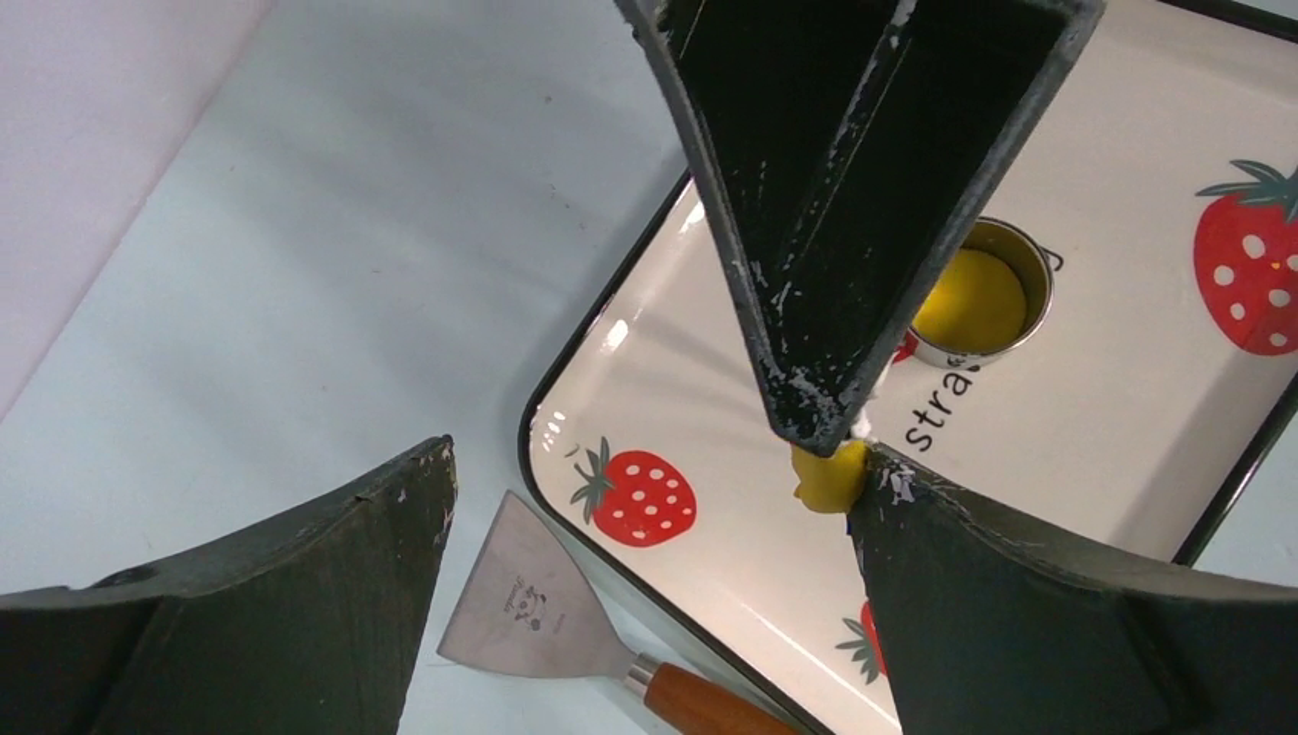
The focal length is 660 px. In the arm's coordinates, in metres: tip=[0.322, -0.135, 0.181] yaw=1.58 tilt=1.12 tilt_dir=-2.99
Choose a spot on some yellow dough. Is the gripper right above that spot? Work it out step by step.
Yellow dough: pixel (971, 317)
Where the gripper would land: (758, 487)
Offset right in the picture ≈ 0.097 m
Offset up in the picture ≈ 0.070 m
Picture right, in the arm's axes = (cos(yaw), sin(yaw)) = (cos(1.58), sin(1.58)) = (-0.009, 1.000)
Picture up, in the arm's axes = (-sin(yaw), cos(yaw)) = (-1.000, -0.009)
Move = offset right * picture right + offset up * picture up = 0.097 * (-0.009, 1.000) + 0.070 * (-1.000, -0.009) = (-0.071, 0.096) m
Target = tip + move = (0.322, -0.135) + (-0.071, 0.096) = (0.251, -0.039) m
Distance to move = sqrt((-0.071)^2 + 0.096^2) = 0.119 m
Lined up (within 0.02 m)? 0.119 >= 0.02, so no
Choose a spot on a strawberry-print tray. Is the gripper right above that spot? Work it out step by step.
Strawberry-print tray: pixel (1119, 414)
Where the gripper would land: (758, 487)
Offset right in the picture ≈ 0.151 m
Offset up in the picture ≈ 0.027 m
Picture right, in the arm's axes = (cos(yaw), sin(yaw)) = (cos(1.58), sin(1.58)) = (-0.009, 1.000)
Picture up, in the arm's axes = (-sin(yaw), cos(yaw)) = (-1.000, -0.009)
Move = offset right * picture right + offset up * picture up = 0.151 * (-0.009, 1.000) + 0.027 * (-1.000, -0.009) = (-0.028, 0.151) m
Target = tip + move = (0.322, -0.135) + (-0.028, 0.151) = (0.294, 0.016) m
Distance to move = sqrt((-0.028)^2 + 0.151^2) = 0.154 m
Lined up (within 0.02 m)? 0.154 >= 0.02, so no
